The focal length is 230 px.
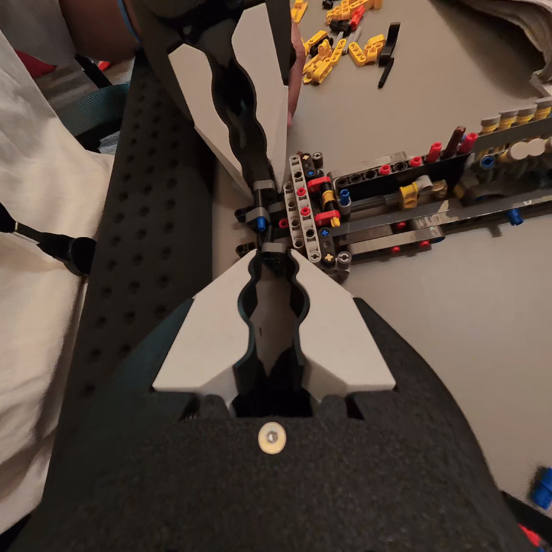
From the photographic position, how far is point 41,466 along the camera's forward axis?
0.577 feet

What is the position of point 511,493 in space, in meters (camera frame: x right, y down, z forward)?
(0.103, 0.095, 0.102)

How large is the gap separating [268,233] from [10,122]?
0.25 metres

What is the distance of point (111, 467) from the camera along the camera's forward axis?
45 millimetres

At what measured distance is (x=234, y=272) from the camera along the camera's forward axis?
0.363ft

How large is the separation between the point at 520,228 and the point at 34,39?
486mm

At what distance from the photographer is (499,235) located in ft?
0.46

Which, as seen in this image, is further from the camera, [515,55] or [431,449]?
[515,55]

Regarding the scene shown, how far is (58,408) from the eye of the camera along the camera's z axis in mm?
181

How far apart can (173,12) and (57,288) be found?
0.20m

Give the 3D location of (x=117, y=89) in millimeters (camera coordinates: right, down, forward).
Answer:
(-234, -276, 347)

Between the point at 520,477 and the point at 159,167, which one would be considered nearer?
the point at 520,477

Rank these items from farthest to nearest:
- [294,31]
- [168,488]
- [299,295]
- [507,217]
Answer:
[294,31] → [507,217] → [299,295] → [168,488]

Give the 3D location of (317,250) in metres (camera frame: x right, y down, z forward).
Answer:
(0.024, -0.015, 0.137)

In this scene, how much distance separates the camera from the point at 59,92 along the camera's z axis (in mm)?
1966

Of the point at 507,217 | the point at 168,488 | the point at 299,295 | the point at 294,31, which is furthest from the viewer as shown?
the point at 294,31

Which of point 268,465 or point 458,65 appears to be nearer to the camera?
point 268,465

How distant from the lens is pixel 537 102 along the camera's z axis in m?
0.12

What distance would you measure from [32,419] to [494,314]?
29.5 cm

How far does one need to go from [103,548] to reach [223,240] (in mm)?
166

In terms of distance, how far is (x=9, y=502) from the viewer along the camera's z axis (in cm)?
16.8

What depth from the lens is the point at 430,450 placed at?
5.1 cm

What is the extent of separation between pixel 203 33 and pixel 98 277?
0.18 m
